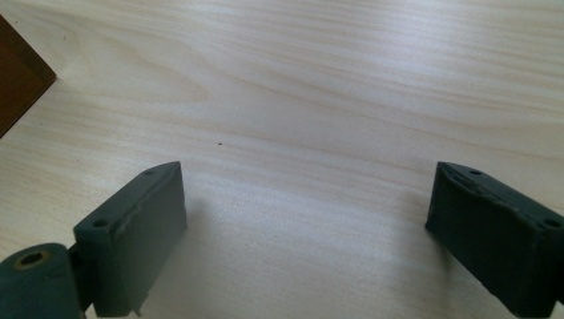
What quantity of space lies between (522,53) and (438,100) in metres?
0.057

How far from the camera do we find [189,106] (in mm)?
126

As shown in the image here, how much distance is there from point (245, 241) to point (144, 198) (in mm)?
43

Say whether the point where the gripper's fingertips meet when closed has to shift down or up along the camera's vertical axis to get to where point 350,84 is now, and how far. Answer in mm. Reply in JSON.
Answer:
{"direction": "up", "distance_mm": 41}

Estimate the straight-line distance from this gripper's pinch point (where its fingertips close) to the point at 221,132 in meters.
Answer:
0.039

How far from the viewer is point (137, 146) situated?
0.383ft

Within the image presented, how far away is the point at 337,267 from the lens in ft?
0.314

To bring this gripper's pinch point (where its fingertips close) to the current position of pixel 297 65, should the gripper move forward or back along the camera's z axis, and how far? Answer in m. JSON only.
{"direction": "forward", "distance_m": 0.025}

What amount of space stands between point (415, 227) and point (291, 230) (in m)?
0.044

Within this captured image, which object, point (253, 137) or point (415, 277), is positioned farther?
point (253, 137)

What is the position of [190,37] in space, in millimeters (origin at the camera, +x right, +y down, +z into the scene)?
(-46, -62, 146)

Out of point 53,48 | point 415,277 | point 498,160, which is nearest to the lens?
point 415,277

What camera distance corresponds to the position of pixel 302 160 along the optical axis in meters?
0.114

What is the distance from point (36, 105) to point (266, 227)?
11.6cm

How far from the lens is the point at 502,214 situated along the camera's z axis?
6.4 cm

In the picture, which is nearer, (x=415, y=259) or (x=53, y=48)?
(x=415, y=259)

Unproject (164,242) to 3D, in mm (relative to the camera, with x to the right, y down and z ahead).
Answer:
(-31, 22, 76)

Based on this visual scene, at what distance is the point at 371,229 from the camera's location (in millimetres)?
102

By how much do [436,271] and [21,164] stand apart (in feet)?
0.519

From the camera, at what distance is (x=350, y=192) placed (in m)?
0.108

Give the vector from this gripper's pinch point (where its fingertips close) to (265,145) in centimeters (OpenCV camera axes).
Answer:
(-1.5, -1.2, 0.5)

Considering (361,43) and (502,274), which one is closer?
(502,274)

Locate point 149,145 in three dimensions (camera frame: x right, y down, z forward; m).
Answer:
(-0.054, -0.006, 0.117)

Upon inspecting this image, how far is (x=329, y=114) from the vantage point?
12.4cm

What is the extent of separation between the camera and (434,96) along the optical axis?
0.424 ft

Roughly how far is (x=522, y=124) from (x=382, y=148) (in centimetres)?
6.3

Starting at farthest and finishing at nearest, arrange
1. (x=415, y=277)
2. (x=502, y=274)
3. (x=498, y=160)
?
1. (x=498, y=160)
2. (x=415, y=277)
3. (x=502, y=274)
